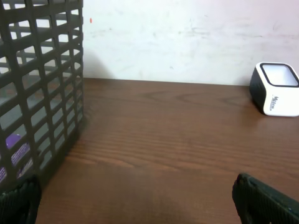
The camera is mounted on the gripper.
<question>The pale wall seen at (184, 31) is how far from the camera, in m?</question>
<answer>0.536 m</answer>
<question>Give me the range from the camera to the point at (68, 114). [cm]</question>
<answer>30.4 cm</answer>
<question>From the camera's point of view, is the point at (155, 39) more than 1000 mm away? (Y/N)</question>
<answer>N</answer>
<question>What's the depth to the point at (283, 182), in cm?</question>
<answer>31.1 cm</answer>
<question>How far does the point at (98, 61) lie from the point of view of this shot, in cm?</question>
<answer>58.5 cm</answer>
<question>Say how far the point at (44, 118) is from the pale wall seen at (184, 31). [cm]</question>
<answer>43.2 cm</answer>
